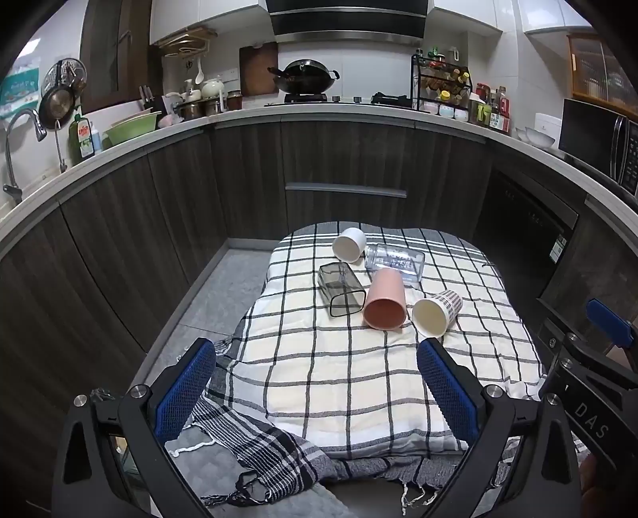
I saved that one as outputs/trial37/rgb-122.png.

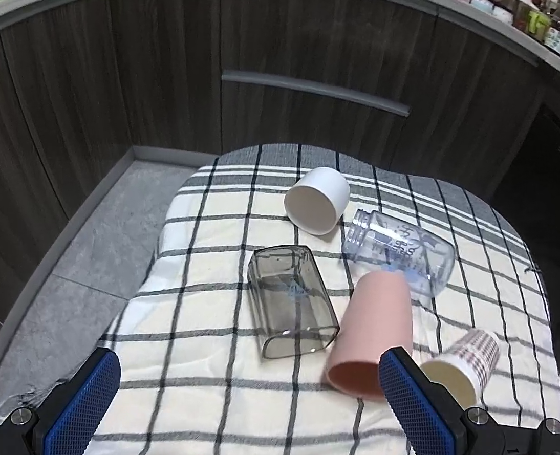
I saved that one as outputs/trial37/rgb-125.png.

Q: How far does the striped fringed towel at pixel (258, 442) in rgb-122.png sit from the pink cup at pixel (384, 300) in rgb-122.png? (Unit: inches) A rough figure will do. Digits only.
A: 12
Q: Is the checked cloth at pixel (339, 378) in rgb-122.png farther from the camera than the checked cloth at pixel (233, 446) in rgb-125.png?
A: Yep
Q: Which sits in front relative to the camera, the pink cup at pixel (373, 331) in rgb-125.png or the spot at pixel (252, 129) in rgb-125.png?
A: pink cup at pixel (373, 331) in rgb-125.png
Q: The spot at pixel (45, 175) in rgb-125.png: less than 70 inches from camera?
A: Yep
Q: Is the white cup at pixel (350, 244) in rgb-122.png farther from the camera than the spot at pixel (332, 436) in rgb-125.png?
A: Yep
